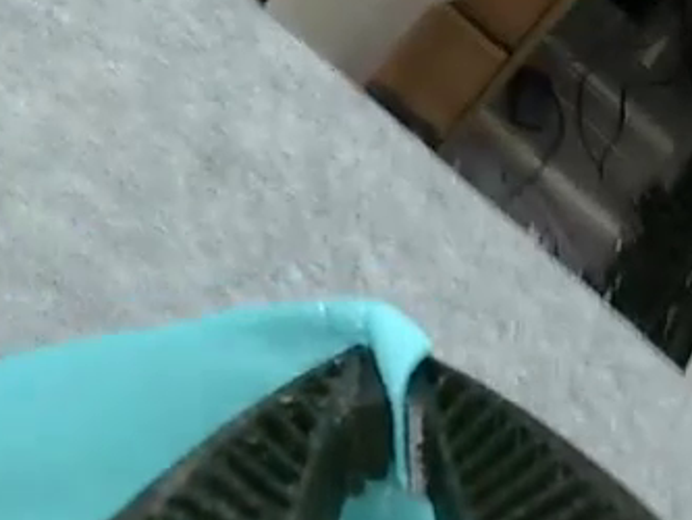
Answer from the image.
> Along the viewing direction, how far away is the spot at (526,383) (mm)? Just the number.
358
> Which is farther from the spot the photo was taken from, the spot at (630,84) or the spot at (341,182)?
spot at (630,84)
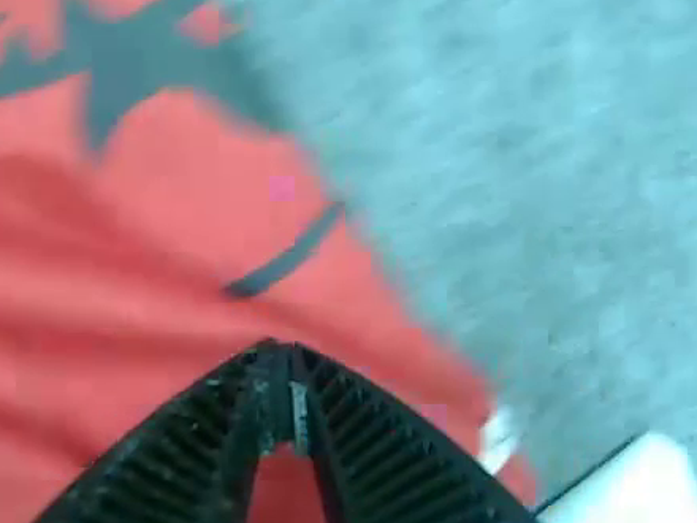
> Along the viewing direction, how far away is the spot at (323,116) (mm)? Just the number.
156
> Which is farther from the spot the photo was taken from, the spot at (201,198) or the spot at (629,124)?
spot at (629,124)
